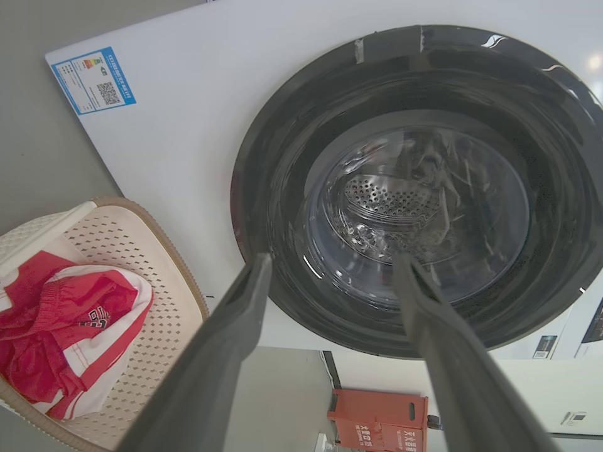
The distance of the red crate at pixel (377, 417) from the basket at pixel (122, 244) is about 157 centimeters.
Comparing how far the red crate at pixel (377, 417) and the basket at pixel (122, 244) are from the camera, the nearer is the basket.
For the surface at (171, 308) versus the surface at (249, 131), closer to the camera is the surface at (249, 131).
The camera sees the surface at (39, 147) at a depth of 46 centimeters.
